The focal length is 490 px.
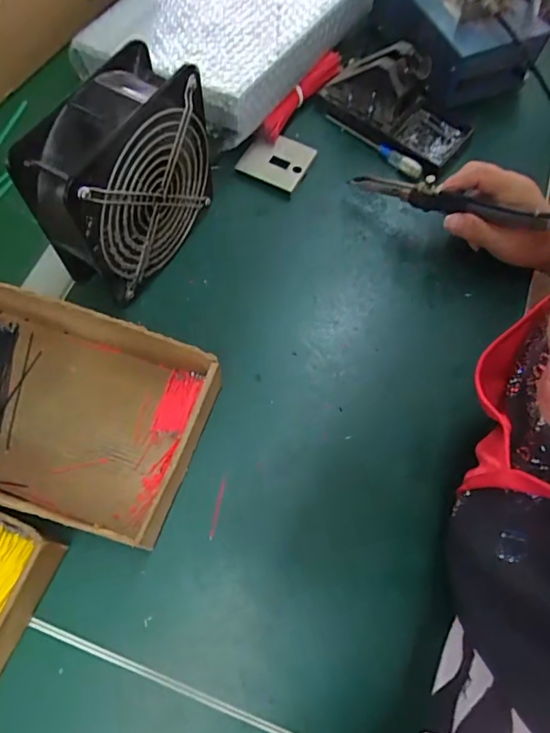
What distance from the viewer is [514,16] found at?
0.495m

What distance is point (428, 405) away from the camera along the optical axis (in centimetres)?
40.2

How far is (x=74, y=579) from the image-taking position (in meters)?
0.346

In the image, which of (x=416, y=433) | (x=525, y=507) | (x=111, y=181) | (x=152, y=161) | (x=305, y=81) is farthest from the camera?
(x=305, y=81)

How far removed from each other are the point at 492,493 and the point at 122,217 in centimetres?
30.9

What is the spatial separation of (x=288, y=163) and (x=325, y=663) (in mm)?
439

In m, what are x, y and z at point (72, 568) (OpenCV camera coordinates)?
(-0.144, 0.144, 0.348)

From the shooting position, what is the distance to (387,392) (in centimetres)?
41.1

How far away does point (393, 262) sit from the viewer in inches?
18.28

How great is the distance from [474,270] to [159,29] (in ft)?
1.372

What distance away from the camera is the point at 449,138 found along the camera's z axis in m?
0.517

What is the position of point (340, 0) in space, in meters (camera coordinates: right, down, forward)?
(0.067, -0.378, 0.505)

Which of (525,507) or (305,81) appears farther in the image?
(305,81)

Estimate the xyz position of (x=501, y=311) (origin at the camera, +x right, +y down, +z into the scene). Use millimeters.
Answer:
(201, -49, 434)

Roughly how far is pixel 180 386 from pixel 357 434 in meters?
0.150

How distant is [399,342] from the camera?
432mm

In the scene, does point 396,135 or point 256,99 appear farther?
point 396,135

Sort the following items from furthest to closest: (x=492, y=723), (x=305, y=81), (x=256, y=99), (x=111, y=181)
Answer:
(x=305, y=81) > (x=256, y=99) > (x=111, y=181) > (x=492, y=723)

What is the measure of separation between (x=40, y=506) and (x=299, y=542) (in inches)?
7.65

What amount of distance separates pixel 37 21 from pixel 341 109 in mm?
370

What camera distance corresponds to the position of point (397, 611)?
0.335m

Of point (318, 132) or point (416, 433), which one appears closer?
point (416, 433)

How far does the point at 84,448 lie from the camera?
1.261 ft
